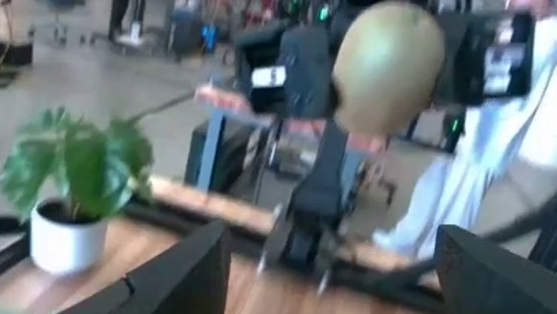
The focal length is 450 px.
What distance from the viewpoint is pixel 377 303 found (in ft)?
2.343

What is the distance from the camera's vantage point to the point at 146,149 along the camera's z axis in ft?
1.931

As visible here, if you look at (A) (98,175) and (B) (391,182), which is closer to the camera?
(A) (98,175)

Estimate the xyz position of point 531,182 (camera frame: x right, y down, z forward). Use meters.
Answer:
(2.141, 0.215, 3.669)

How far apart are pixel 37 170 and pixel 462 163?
1790 millimetres

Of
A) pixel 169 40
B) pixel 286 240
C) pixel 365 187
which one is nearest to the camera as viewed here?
pixel 286 240

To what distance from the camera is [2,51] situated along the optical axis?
13.469 feet

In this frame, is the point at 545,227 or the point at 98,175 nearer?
the point at 98,175

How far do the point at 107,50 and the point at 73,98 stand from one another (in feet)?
5.778

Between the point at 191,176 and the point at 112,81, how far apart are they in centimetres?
304.3

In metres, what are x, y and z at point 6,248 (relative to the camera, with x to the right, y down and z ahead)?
(-0.373, 0.126, 0.613)

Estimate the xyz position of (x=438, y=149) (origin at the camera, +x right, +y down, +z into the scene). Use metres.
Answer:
(0.662, -0.031, 1.824)

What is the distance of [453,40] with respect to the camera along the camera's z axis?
0.821ft

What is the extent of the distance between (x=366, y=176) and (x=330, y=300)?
295.9cm

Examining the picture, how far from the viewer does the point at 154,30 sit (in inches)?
208.81

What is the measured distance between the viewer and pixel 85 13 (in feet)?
17.911

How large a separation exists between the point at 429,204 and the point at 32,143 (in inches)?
79.91

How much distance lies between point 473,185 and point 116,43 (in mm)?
4825

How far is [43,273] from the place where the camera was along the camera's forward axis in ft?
1.982

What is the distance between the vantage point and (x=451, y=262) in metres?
0.095

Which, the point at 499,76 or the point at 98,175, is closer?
the point at 499,76

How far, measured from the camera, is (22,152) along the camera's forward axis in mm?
521

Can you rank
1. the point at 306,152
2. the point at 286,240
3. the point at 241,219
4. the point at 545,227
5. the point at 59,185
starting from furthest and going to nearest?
the point at 306,152, the point at 241,219, the point at 286,240, the point at 545,227, the point at 59,185
